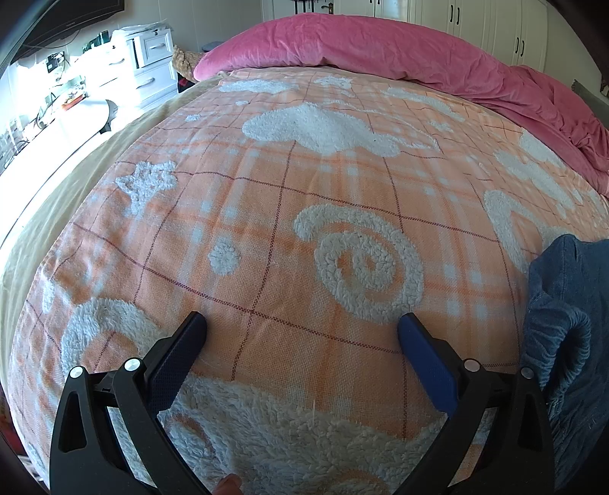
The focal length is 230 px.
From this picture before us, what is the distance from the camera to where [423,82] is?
0.43 meters

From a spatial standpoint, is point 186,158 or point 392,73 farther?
point 392,73

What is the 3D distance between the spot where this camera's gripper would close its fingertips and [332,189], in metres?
0.08

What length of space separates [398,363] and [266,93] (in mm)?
336

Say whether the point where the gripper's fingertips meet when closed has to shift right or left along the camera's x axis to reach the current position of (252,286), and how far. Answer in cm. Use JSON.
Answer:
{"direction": "left", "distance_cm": 2.3}

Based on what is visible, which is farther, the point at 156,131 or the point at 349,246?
the point at 156,131

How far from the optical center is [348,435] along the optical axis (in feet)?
0.21

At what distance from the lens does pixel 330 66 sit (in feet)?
1.48

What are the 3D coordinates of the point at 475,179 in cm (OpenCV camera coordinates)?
(15.4, -6.3, 15.8)

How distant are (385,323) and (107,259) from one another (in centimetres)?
16.2

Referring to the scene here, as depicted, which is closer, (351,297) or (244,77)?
(351,297)

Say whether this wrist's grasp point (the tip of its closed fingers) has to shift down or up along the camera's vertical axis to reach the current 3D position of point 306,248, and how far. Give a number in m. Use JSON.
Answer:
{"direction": "up", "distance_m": 0.036}

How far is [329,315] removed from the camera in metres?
0.10

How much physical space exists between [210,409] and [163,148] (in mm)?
222

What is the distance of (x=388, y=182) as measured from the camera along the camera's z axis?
14.6 cm

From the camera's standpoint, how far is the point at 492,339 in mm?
83

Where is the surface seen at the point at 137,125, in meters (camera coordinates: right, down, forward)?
(-0.250, -0.190, 0.251)

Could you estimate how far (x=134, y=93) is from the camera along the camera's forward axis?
2.298ft

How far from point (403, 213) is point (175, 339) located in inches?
5.28

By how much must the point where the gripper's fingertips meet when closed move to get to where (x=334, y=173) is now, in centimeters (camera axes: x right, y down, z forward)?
(2.2, -8.7, 2.1)

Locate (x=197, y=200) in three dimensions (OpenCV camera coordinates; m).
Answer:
(-0.068, -0.033, 0.138)

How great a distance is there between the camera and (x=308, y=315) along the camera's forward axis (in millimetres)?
97

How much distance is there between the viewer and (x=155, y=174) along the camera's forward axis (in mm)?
157

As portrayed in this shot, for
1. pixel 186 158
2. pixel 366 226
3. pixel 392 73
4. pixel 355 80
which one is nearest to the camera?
pixel 366 226

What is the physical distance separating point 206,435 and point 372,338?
79 millimetres

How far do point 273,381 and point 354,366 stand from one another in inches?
1.29

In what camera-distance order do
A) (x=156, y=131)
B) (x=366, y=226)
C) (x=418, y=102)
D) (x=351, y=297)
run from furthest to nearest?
1. (x=418, y=102)
2. (x=156, y=131)
3. (x=366, y=226)
4. (x=351, y=297)
